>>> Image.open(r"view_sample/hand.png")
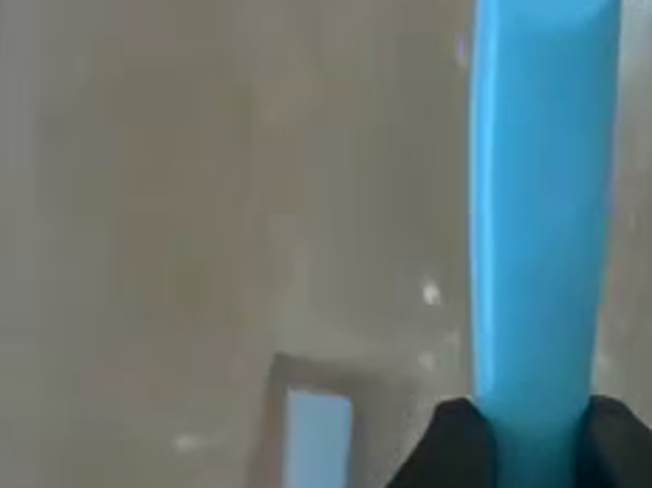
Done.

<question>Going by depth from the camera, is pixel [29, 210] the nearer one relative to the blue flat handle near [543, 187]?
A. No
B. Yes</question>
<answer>A. No</answer>
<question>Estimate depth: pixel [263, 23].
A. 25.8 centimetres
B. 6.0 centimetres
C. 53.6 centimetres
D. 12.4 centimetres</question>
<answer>D. 12.4 centimetres</answer>
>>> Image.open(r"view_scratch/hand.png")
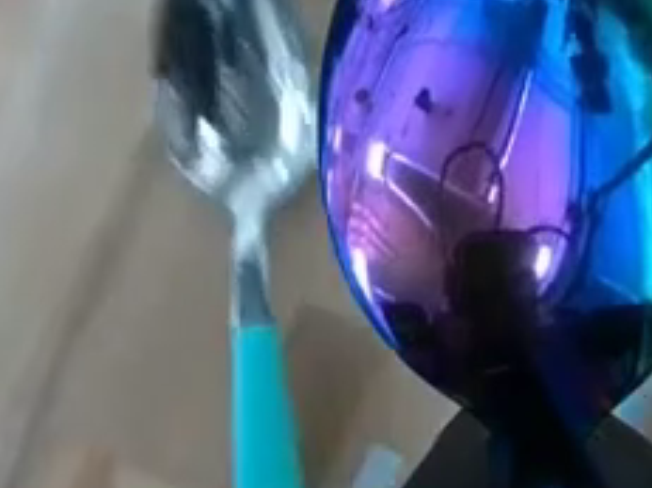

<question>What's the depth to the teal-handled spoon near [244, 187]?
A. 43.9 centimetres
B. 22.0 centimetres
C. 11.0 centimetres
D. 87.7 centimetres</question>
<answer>B. 22.0 centimetres</answer>
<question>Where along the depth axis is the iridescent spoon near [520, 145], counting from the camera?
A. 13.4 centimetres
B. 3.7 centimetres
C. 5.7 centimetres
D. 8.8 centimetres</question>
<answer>D. 8.8 centimetres</answer>
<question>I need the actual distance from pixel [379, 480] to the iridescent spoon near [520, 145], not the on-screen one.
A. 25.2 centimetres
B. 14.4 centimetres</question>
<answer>B. 14.4 centimetres</answer>
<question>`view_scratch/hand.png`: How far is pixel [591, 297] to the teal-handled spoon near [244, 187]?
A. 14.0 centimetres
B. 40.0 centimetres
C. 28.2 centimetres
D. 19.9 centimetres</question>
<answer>A. 14.0 centimetres</answer>
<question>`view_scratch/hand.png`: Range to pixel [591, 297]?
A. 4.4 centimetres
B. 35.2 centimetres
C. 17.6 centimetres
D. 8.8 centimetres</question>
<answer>D. 8.8 centimetres</answer>
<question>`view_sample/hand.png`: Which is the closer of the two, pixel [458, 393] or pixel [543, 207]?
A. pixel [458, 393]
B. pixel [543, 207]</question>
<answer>B. pixel [543, 207]</answer>
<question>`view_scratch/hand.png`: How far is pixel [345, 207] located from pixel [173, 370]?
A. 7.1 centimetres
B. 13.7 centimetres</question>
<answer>B. 13.7 centimetres</answer>
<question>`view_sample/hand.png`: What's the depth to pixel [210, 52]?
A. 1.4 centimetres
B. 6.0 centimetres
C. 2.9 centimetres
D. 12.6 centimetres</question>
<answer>D. 12.6 centimetres</answer>
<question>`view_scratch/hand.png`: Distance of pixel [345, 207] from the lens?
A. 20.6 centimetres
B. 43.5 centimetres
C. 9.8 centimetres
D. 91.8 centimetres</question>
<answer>C. 9.8 centimetres</answer>
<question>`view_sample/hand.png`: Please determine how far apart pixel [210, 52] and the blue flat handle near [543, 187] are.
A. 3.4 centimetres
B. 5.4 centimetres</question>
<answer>B. 5.4 centimetres</answer>
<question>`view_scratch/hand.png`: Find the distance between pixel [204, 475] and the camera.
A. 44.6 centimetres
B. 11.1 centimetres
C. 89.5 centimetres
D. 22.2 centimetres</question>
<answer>D. 22.2 centimetres</answer>
